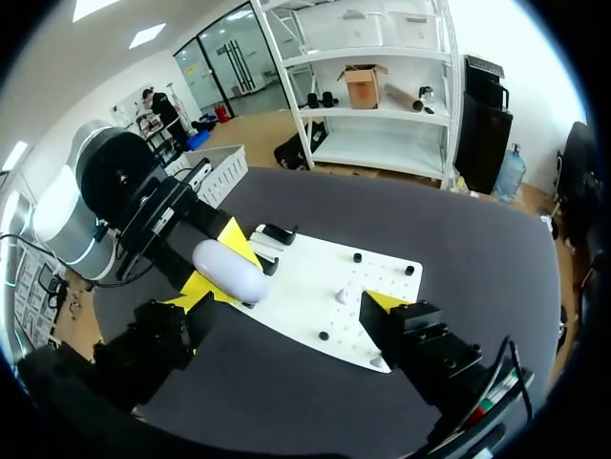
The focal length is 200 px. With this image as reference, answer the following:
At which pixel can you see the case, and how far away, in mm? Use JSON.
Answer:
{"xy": [231, 273], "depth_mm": 114}

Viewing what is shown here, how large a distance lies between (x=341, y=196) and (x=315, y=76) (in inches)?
63.10

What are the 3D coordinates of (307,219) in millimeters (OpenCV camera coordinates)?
(27, -7, 374)

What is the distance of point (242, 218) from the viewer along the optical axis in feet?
1.405

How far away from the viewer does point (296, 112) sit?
135.5cm

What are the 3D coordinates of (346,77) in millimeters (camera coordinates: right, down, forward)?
(310, -855, 936)

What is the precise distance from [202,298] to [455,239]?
0.355 m

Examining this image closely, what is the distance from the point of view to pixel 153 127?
283.5 cm

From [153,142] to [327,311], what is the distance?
4164 mm

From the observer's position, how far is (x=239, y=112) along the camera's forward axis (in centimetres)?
379.7

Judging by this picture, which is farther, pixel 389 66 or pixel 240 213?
pixel 389 66

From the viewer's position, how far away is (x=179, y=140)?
3.206m

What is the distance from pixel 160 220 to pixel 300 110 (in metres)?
1.473

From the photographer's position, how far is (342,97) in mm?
1356

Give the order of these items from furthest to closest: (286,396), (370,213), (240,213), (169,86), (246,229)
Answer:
1. (169,86)
2. (240,213)
3. (246,229)
4. (370,213)
5. (286,396)

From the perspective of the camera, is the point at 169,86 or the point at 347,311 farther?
the point at 169,86

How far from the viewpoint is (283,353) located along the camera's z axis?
0.749 feet

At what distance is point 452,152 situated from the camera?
0.960 meters
